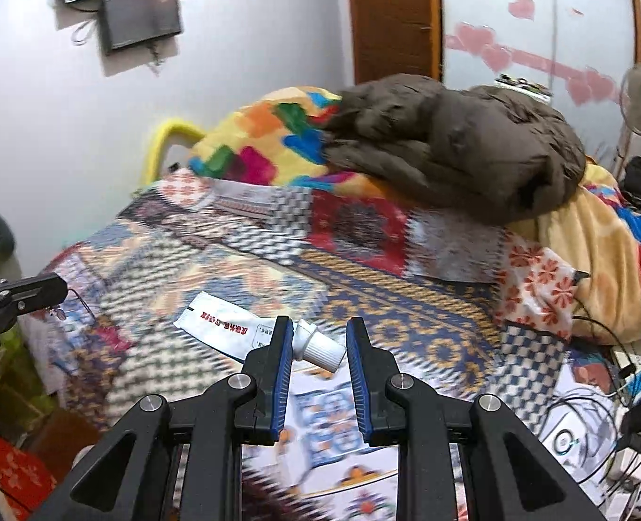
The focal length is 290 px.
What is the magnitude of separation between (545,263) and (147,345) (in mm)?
591

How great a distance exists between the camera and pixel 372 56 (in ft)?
7.28

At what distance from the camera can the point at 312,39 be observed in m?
1.87

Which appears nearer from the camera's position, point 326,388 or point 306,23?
point 326,388

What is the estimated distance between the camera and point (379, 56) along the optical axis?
86.13 inches

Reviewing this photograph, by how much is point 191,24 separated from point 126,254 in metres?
1.36

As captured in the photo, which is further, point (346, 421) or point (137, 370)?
point (137, 370)

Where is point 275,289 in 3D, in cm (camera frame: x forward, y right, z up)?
(41.2, -6.4, -4.2)

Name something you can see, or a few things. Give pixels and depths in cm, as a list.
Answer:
- patchwork bedspread (211, 269): 46.0 cm
- flattened white tube (225, 327): 14.1 cm

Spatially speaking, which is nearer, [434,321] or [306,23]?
[434,321]

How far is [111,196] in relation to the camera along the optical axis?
1061 millimetres

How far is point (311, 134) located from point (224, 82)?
3.461 feet

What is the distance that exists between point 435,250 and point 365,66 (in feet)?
8.74

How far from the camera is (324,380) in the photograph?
30.6 centimetres

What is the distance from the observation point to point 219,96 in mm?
1401

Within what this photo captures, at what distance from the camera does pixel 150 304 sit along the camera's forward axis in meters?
0.41

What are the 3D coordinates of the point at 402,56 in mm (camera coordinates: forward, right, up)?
(2077, 757, 1852)

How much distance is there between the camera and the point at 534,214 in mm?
329
